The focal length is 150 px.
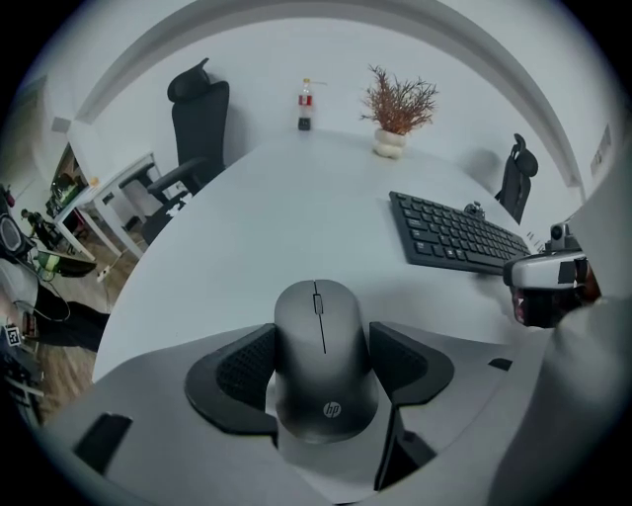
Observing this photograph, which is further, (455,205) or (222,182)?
(455,205)

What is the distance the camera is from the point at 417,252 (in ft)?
0.481

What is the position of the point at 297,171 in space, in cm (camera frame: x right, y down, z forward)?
(-4.6, -15.9, 27.2)

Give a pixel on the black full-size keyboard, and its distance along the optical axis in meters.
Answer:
[453,237], 0.166 meters

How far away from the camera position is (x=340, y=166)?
1.003 ft

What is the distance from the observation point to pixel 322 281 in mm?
107

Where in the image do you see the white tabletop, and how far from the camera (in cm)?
(276, 217), 18.0 cm

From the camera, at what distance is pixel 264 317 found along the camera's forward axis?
10.8cm

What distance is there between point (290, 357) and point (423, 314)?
121 mm

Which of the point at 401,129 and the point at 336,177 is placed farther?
the point at 401,129

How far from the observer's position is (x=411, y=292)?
0.131m

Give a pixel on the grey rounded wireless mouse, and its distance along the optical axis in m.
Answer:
(323,361), 0.072 m

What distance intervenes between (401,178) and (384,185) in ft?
0.281

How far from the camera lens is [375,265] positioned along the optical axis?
147 millimetres

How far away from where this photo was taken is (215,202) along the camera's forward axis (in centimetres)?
19.5

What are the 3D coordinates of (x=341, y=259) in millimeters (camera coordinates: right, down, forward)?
(20, 8, 149)

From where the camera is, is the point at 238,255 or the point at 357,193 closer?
the point at 238,255

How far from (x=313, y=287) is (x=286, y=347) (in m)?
0.048

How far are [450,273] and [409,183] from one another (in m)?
0.239

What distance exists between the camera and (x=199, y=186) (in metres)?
0.472
